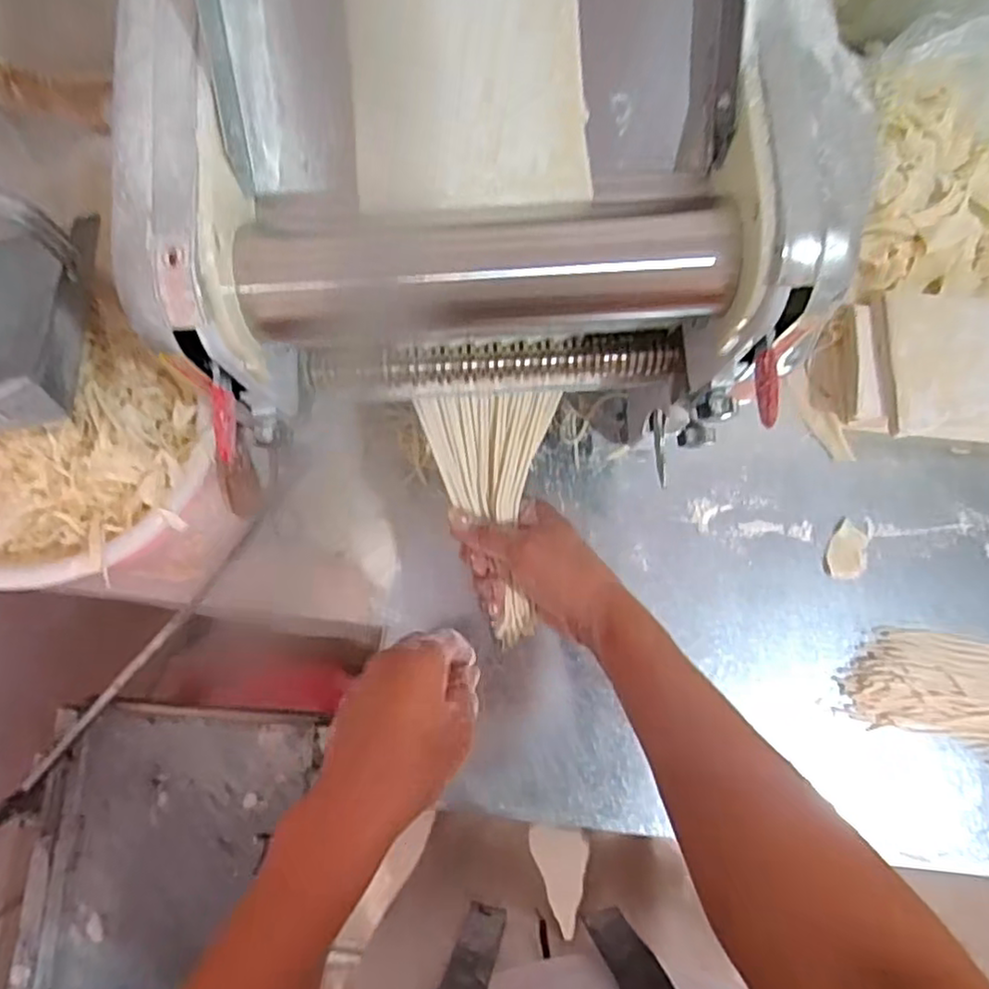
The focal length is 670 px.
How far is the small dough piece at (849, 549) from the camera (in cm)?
63.2
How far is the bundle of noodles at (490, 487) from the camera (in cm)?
51.7
